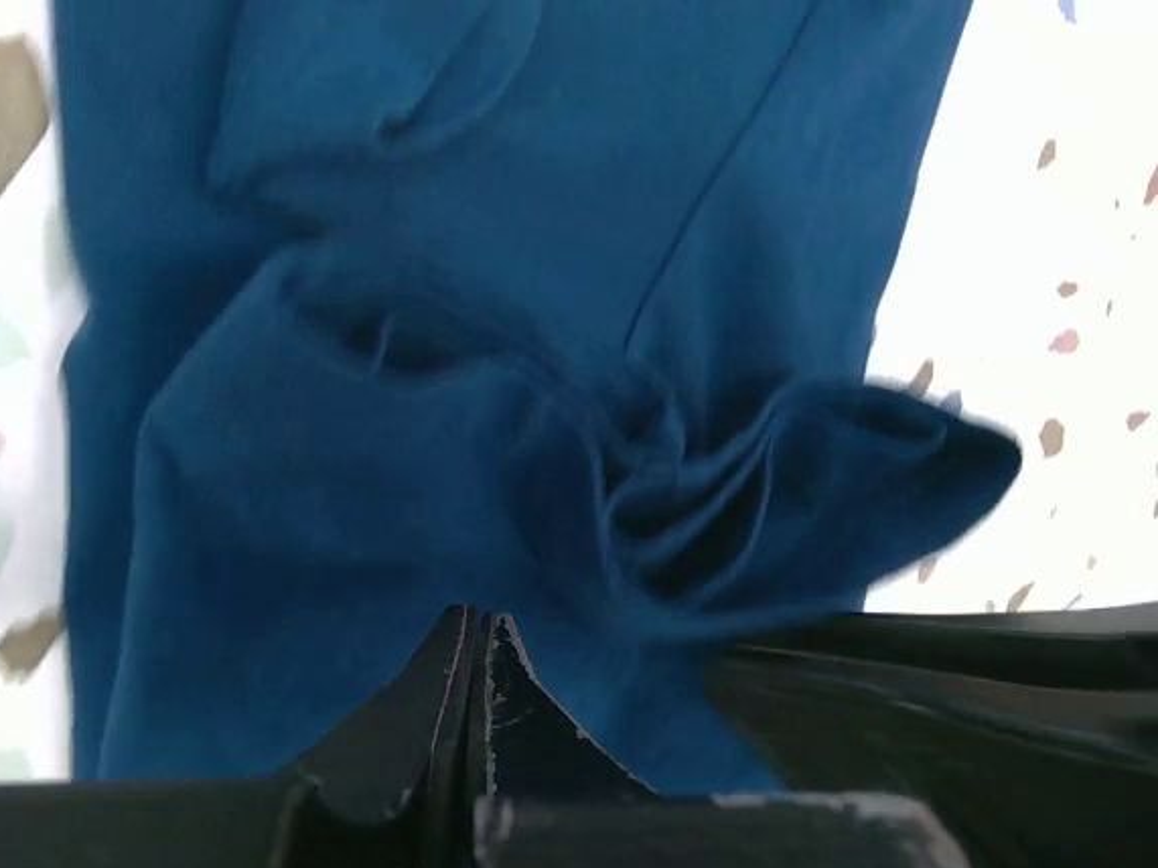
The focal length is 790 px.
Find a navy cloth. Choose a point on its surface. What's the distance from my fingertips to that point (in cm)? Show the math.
Where the fingertips would meet: at (478, 624), depth ≈ 14.8 cm
Navy cloth: at (483, 295), depth ≈ 16.5 cm
Ahead = object depth − fingertip depth = 16.5 − 14.8 = 1.7 cm
Right of the fingertips ≈ 0.0 cm
Down from the fingertips ≈ -6.6 cm
Distance = √(ahead² + right² + down²) = √(1.7² + 0.0² + (-6.6)²) = 6.8 cm
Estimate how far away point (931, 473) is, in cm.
18.5
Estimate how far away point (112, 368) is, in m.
0.145
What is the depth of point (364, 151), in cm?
14.7
